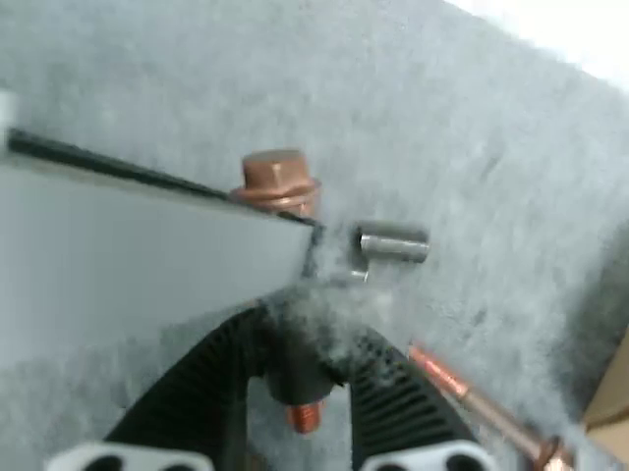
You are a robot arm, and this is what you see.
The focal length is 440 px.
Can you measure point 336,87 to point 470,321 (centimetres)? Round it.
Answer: 19 cm.
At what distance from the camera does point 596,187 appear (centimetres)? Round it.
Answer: 30 cm.
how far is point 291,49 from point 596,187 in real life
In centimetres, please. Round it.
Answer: 24 cm.
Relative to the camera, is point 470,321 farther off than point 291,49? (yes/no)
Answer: No.
